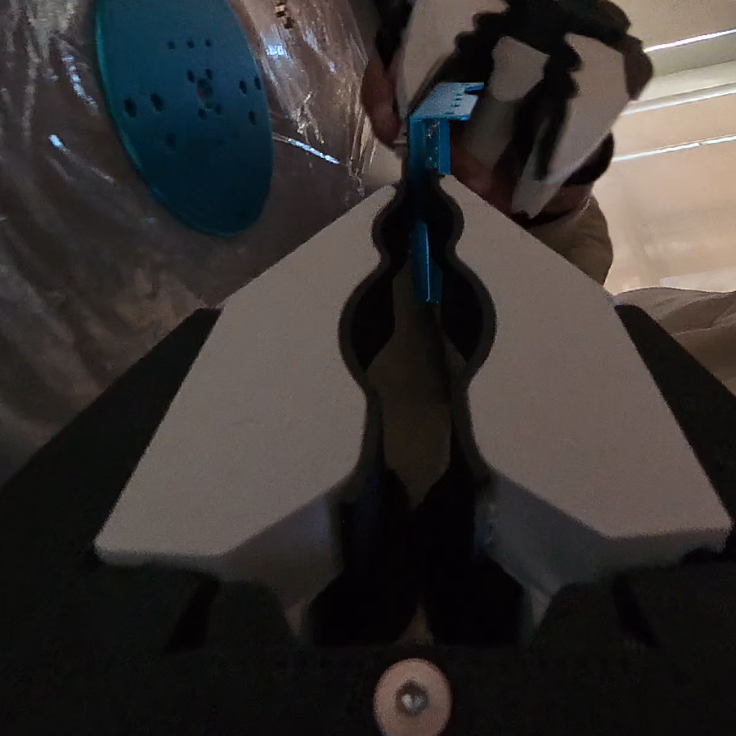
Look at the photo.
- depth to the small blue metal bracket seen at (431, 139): 5.4in.
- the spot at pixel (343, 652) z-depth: 2.3in.
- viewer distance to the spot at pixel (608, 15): 9.6in.
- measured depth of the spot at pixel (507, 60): 9.7in.
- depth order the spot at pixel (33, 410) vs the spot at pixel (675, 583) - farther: The spot at pixel (33, 410).
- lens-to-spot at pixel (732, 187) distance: 140.1in.
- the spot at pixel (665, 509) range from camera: 2.7in.
